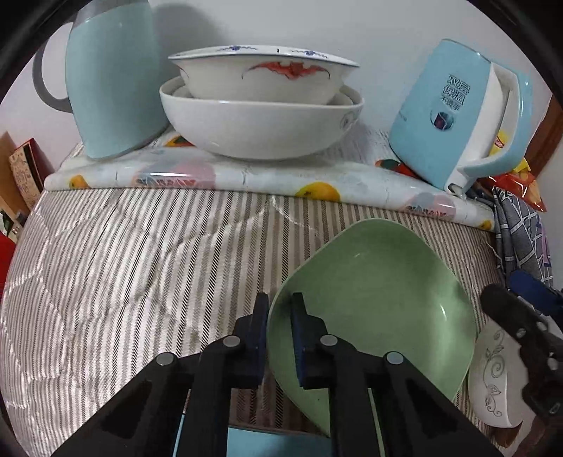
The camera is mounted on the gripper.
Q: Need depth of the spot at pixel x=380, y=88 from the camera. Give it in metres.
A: 0.240
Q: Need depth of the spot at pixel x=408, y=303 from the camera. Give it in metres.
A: 0.142
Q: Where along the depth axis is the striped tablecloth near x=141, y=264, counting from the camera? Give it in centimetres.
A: 13.6
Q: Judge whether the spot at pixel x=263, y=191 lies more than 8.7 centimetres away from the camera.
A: yes
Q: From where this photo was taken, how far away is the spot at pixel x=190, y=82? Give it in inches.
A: 4.9
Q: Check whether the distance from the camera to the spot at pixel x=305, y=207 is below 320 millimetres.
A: yes
